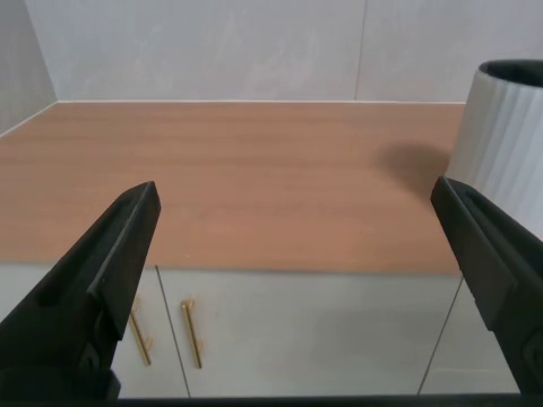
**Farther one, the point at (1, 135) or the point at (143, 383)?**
Given the point at (1, 135) and the point at (143, 383), the farther one from the lens is the point at (1, 135).

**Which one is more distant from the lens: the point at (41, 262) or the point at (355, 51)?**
Comparing how far the point at (41, 262) and the point at (355, 51) are from the camera, the farther is the point at (355, 51).

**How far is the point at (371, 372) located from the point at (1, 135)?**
Between the point at (371, 372) and the point at (1, 135), the distance is 88.4 cm.

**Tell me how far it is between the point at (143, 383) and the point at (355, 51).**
The 3D distance between the point at (143, 383) and the point at (355, 51) comes to 85.5 cm.

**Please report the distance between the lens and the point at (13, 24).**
The point at (13, 24) has a depth from the camera of 80.4 cm.

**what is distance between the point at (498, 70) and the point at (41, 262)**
Measured in 3D, the distance from the point at (498, 70) to the point at (41, 262) is 62.5 cm.

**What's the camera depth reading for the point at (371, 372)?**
From where the picture was taken, the point at (371, 372) is about 61.1 cm away.

